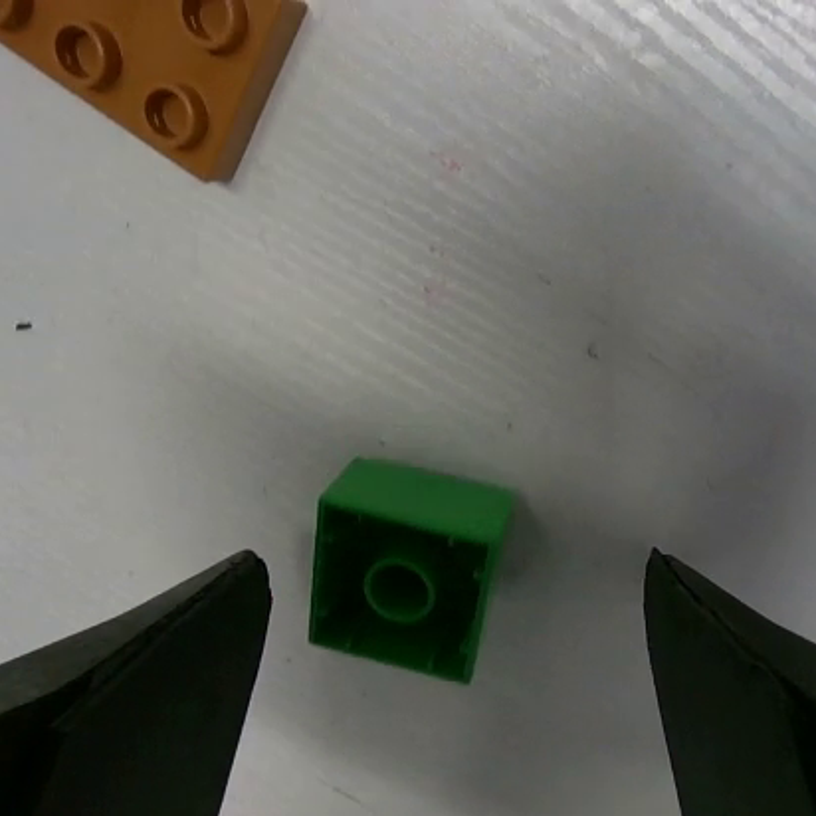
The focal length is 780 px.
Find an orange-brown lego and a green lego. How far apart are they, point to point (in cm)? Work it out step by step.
Orange-brown lego: pixel (181, 70), depth ≈ 12.1 cm
Green lego: pixel (410, 539), depth ≈ 14.0 cm
Difference in the image plane ≈ 8.2 cm
Depth difference = 14.0 − 12.1 = 1.9 cm
Total distance = √(difference in the image plane² + depth difference²) = √(8.2² + 1.9²) = 8.4 cm
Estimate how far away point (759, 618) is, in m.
0.11
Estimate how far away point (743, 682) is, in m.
0.09
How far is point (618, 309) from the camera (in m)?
0.13
